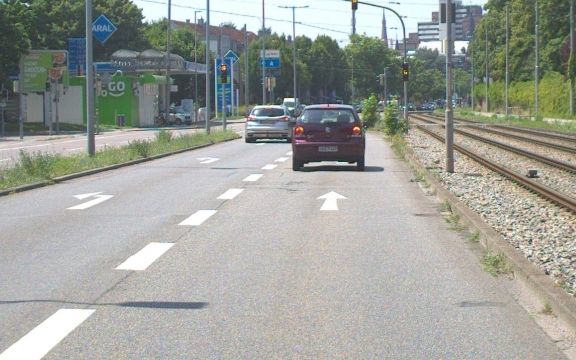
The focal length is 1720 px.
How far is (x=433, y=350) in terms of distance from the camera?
10228 mm

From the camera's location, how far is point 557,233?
18.4 meters

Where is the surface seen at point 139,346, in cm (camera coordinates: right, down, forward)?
(-89, 99, 1031)

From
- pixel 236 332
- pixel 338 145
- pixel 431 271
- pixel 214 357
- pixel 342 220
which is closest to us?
pixel 214 357

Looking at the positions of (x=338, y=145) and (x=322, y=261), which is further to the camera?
(x=338, y=145)

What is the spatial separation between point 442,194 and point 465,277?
12.9 metres

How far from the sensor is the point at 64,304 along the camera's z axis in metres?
12.5

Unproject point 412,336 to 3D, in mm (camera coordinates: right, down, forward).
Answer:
(782, 979, 10807)

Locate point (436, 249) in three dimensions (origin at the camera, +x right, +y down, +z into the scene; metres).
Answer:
(1.48, 0.69, 17.13)

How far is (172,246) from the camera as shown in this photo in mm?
17550

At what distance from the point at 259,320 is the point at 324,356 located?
1.76 meters

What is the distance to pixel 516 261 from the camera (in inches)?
614

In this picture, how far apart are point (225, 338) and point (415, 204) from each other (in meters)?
14.1

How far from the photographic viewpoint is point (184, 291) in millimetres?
13442

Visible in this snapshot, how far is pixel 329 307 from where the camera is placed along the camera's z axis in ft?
40.2

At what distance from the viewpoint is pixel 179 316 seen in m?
12.0

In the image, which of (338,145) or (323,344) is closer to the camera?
(323,344)

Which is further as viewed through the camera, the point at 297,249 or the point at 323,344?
the point at 297,249

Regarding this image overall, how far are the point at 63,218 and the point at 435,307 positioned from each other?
982 centimetres

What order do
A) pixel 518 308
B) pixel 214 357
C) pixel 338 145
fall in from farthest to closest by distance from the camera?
pixel 338 145 → pixel 518 308 → pixel 214 357

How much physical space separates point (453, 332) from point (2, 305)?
342 centimetres

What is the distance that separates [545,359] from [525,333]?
36.7 inches

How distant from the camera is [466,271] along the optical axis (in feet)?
49.0
